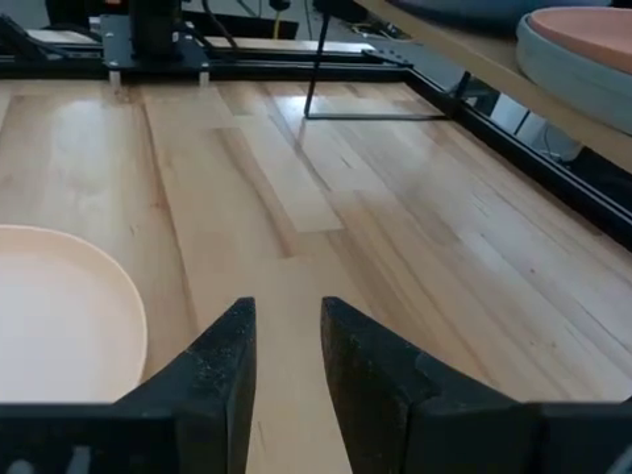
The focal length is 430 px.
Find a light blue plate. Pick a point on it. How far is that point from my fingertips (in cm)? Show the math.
Where the fingertips would meet: at (294, 312), depth: about 10.9 cm
Light blue plate: at (631, 103), depth: about 16.6 cm
Forward = object depth - fingertip depth = 16.6 - 10.9 = 5.7 cm
Right of the fingertips: about 13.8 cm
Down from the fingertips: about -7.2 cm
Straight-line distance = sqrt(forward^2 + right^2 + down^2) = sqrt(5.7^2 + 13.8^2 + (-7.2)^2) = 16.6 cm
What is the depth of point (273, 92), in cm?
53.8
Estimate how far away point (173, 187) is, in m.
0.36
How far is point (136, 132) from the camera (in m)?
0.42
